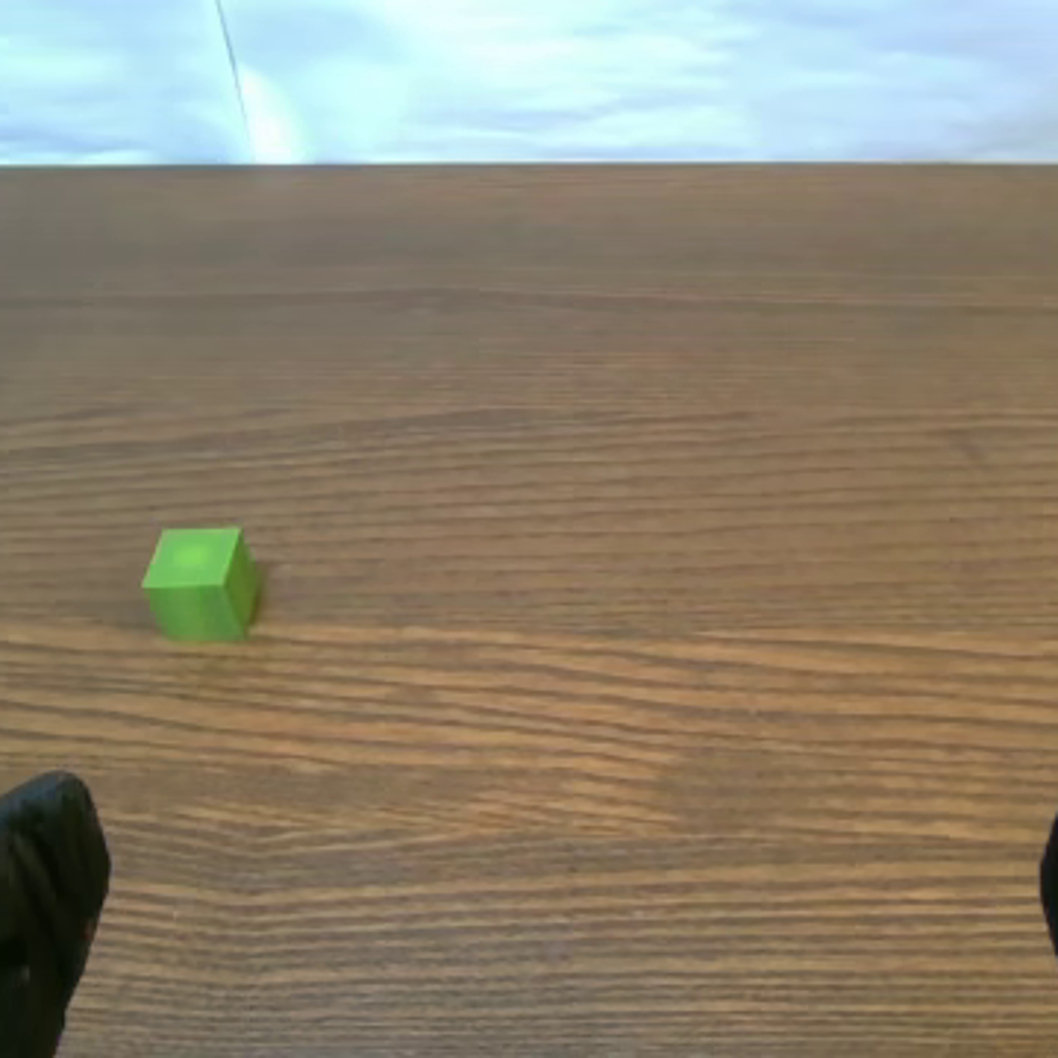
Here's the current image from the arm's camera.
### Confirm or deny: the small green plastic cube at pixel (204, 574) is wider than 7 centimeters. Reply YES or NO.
NO

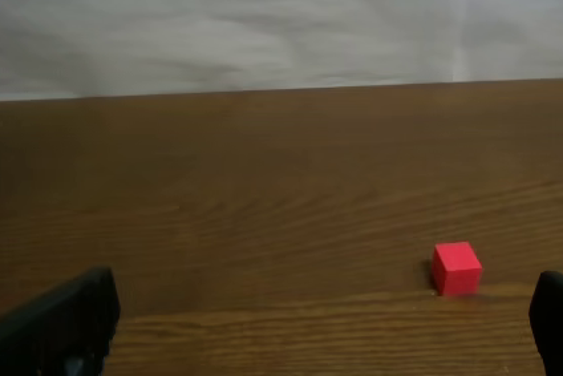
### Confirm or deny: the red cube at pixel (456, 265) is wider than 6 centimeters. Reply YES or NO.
NO

